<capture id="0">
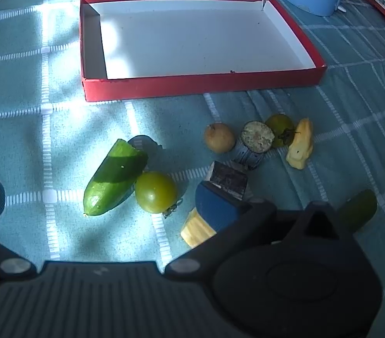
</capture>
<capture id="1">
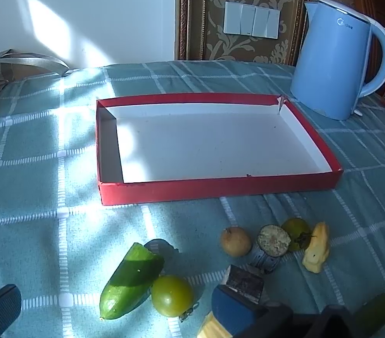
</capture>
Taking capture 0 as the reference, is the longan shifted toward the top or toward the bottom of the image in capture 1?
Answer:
toward the bottom
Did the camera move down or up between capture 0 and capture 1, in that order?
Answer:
up
